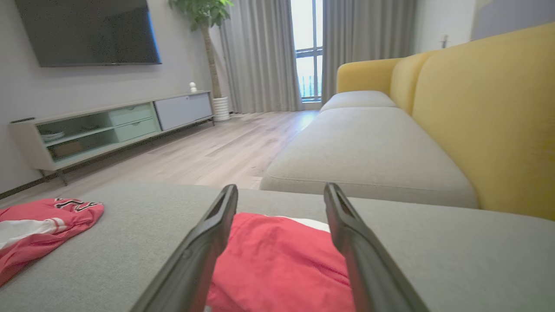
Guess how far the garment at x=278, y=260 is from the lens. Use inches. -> 9
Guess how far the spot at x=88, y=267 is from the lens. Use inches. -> 12
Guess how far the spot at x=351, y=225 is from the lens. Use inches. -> 3
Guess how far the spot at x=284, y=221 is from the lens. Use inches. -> 11
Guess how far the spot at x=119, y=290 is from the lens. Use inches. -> 10
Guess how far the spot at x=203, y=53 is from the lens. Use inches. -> 131
